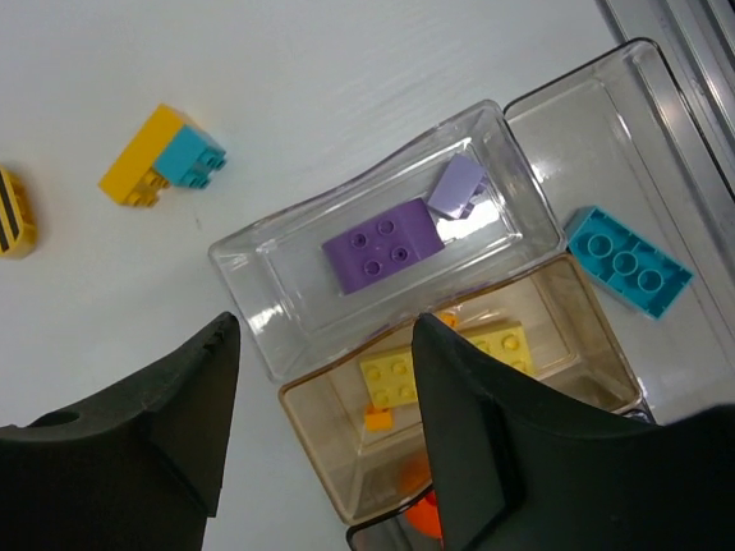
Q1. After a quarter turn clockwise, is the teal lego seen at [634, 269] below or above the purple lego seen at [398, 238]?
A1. Below

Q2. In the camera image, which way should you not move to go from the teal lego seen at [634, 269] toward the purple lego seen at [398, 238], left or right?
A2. Right

